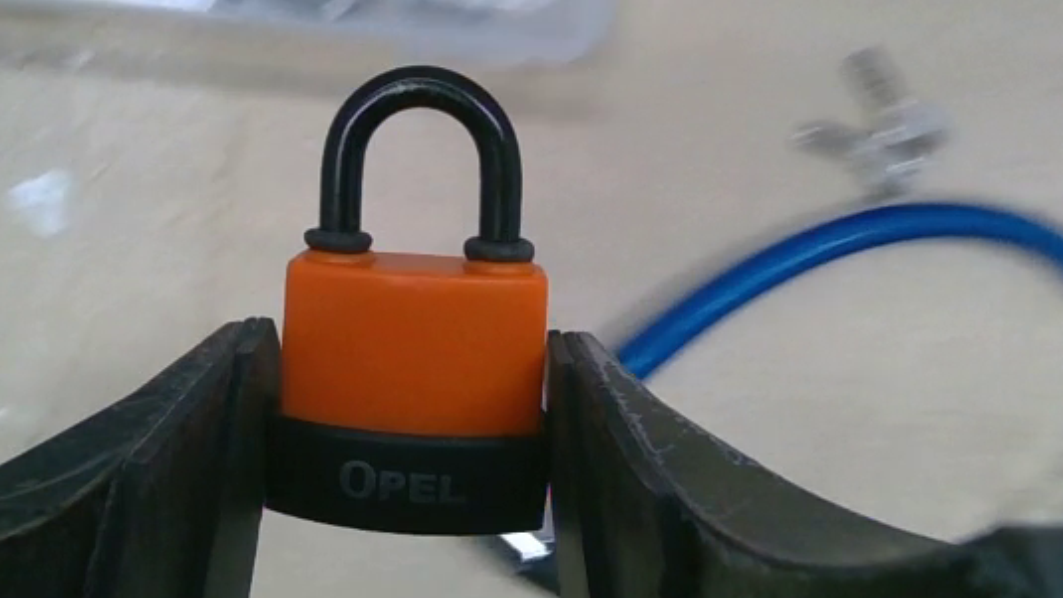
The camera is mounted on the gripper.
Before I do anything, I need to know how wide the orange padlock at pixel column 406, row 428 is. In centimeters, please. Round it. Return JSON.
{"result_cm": 4}
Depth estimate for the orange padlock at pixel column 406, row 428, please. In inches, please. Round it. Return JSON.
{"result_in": 5}
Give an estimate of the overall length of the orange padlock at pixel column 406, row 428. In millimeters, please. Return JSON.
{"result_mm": 69}
